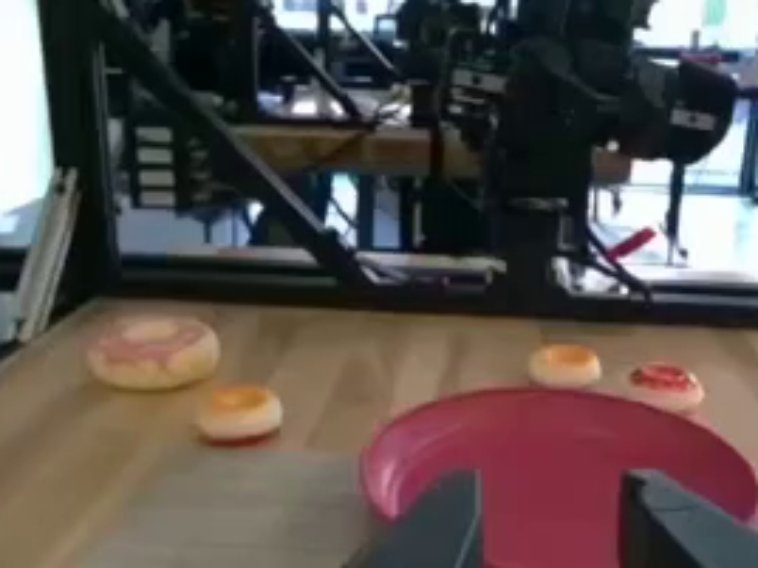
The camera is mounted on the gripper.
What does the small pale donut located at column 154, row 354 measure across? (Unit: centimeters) The width across the small pale donut located at column 154, row 354 works out to 8.1 centimeters.
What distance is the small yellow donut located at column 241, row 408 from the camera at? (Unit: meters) In this image, the depth of the small yellow donut located at column 241, row 408 is roughly 0.529 meters.
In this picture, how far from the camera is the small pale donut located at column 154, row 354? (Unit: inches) The camera sees the small pale donut located at column 154, row 354 at a depth of 23.1 inches.
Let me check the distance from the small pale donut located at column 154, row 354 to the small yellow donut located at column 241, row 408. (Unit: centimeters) A string stretched from the small pale donut located at column 154, row 354 to the small yellow donut located at column 241, row 408 would measure 9.7 centimeters.
